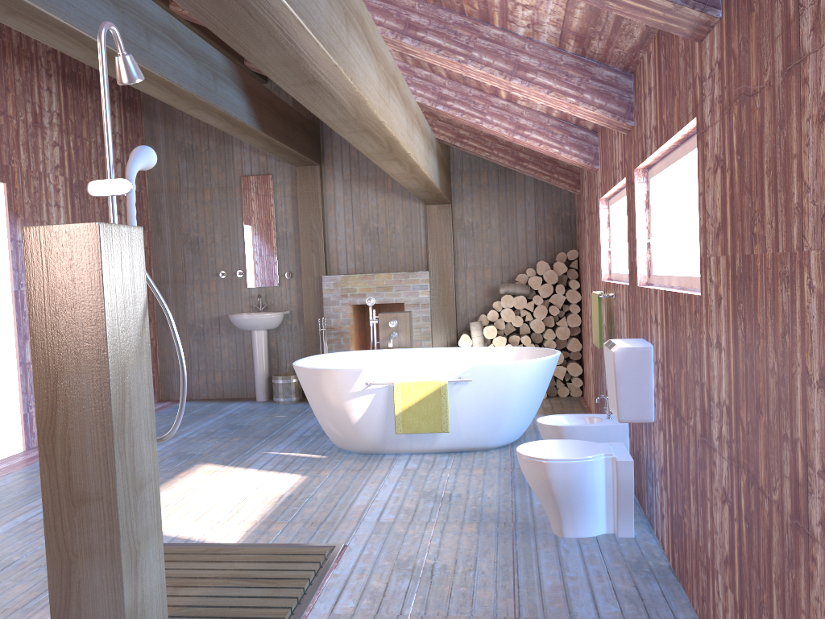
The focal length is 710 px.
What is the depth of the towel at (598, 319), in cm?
475.0
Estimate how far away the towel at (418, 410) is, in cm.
481.8
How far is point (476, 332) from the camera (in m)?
6.981
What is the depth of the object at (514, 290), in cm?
703.2
